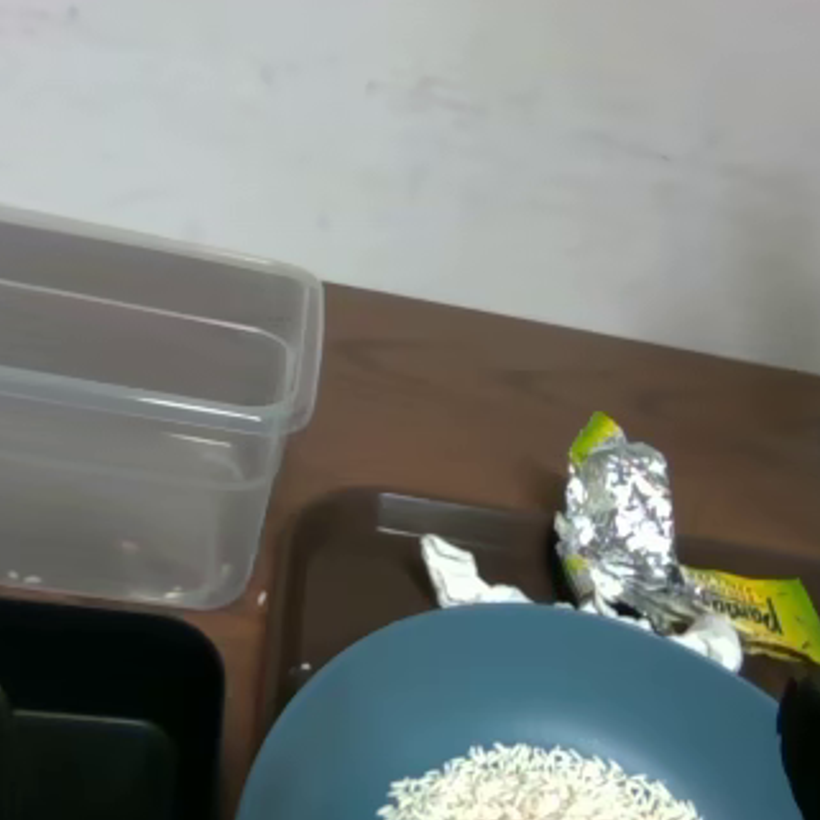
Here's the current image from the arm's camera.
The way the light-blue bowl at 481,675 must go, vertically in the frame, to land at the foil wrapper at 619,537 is up.
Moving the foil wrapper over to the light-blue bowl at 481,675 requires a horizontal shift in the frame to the left.
